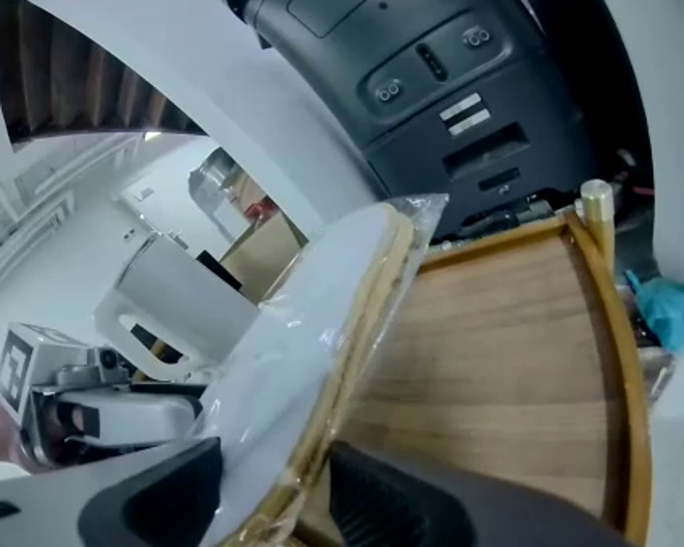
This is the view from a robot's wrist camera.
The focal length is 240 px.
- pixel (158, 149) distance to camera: 9.8ft
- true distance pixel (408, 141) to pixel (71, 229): 11.9ft
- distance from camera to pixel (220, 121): 1.8ft
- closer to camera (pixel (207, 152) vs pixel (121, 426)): pixel (121, 426)
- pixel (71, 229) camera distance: 6.3ft
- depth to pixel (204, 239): 10.5ft
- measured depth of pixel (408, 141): 2.0ft
